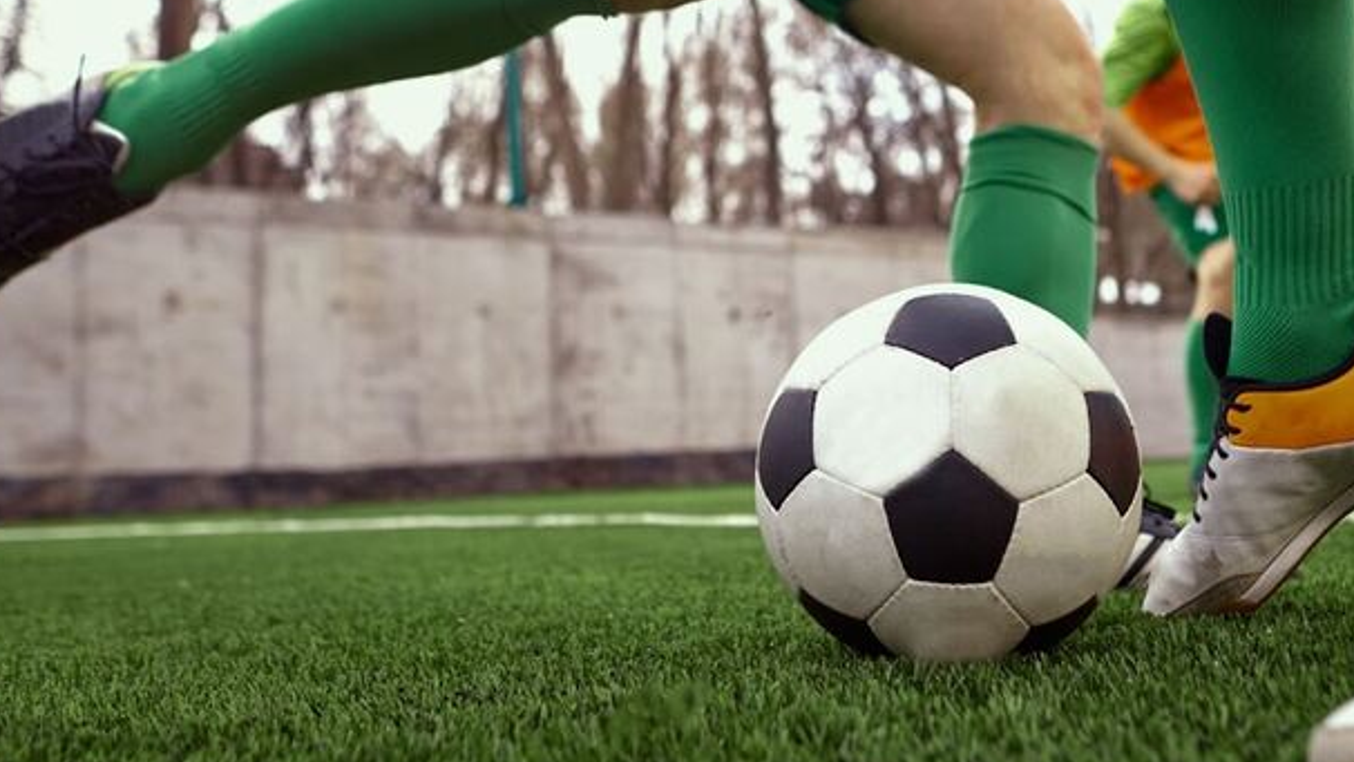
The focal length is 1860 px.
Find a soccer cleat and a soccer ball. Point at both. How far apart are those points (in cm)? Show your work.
Soccer cleat: at (1323, 448), depth ≈ 103.2 cm
Soccer ball: at (950, 477), depth ≈ 99.8 cm
Offset in the image plane ≈ 20.9 cm
Depth offset = 103.2 - 99.8 = 3.4 cm
Distance = sqrt(offset in the image plane^2 + depth offset^2) = sqrt(20.9^2 + 3.4^2) = 21.2 cm
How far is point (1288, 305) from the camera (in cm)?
104.3
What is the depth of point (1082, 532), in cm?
101.4
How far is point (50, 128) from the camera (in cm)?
132.9
